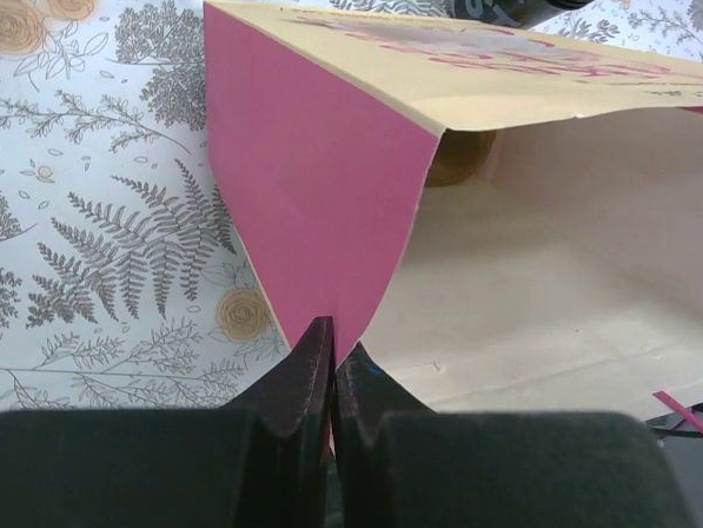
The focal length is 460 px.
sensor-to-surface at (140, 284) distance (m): 0.311
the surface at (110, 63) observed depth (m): 0.306
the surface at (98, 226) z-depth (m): 0.301
